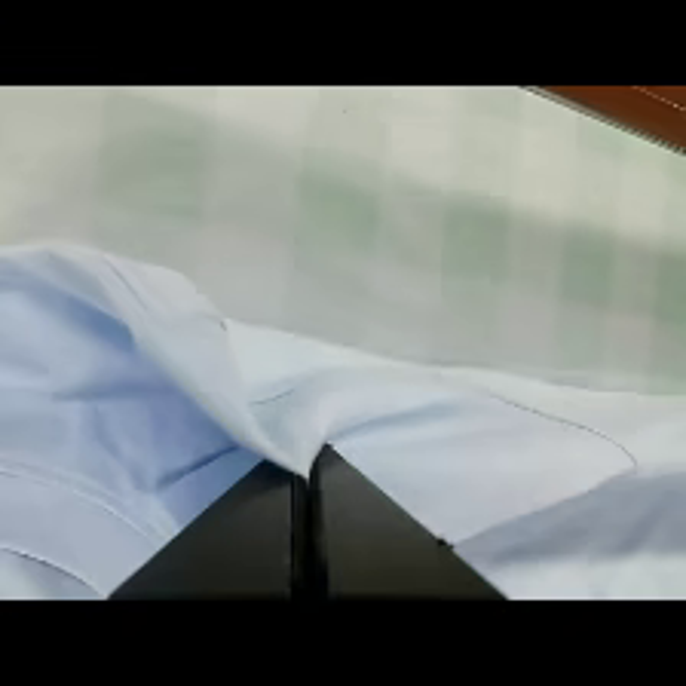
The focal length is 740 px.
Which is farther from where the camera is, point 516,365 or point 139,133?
point 516,365

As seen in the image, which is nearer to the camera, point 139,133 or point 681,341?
point 139,133

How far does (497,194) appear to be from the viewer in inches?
13.87

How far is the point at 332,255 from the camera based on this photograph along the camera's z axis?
308mm

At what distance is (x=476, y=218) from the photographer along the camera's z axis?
1.137ft

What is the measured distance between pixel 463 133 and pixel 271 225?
111 millimetres

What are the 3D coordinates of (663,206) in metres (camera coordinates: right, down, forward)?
(0.193, -0.083, 0.414)

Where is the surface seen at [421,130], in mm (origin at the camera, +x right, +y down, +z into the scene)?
(45, -100, 328)

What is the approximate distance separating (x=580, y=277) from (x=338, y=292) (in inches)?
5.81

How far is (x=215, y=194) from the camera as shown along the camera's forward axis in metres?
0.281

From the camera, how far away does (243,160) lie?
11.26 inches

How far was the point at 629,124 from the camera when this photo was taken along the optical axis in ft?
1.306

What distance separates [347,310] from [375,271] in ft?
0.074

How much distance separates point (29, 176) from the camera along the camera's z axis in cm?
24.6

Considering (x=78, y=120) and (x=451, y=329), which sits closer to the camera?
(x=78, y=120)

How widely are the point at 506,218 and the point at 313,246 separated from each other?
0.357 feet

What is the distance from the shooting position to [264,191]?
0.291 meters

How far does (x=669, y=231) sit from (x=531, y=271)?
4.34 inches

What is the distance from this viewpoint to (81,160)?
0.255 metres

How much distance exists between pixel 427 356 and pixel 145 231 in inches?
5.45

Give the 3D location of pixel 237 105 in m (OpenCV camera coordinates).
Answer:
(-0.032, -0.096, 0.284)
